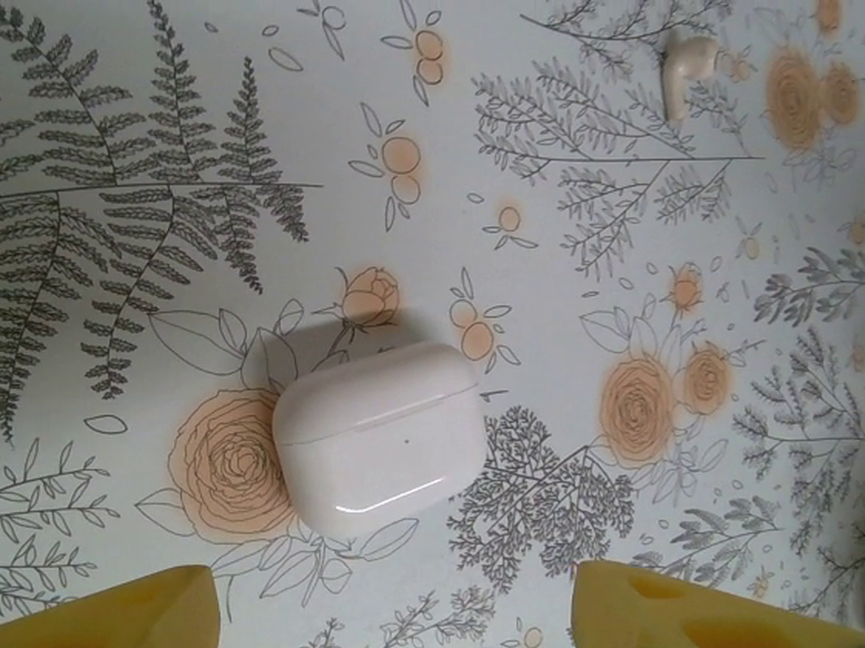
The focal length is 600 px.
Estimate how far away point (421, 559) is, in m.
0.18
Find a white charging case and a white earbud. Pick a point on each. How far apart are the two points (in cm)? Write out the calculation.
White charging case: pixel (381, 432), depth: about 15.5 cm
White earbud: pixel (689, 60), depth: about 22.5 cm
Difference in the image plane: about 17.7 cm
Depth difference = 22.5 - 15.5 = 7.0 cm
Total distance = sqrt(difference in the image plane^2 + depth difference^2) = sqrt(17.7^2 + 7.0^2) = 19.0 cm
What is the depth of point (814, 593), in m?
0.28
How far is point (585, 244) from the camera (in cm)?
21.3
